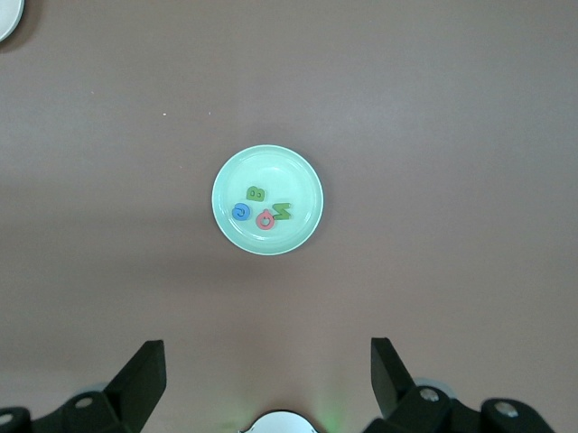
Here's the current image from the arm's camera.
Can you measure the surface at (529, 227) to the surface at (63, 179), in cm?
About 87.5 centimetres
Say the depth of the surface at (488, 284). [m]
About 0.665 metres
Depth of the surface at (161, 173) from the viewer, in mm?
About 644 millimetres
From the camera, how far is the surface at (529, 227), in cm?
About 64.4 centimetres
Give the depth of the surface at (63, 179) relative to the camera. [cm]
About 65.0 centimetres
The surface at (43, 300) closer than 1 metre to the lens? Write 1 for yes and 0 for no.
1
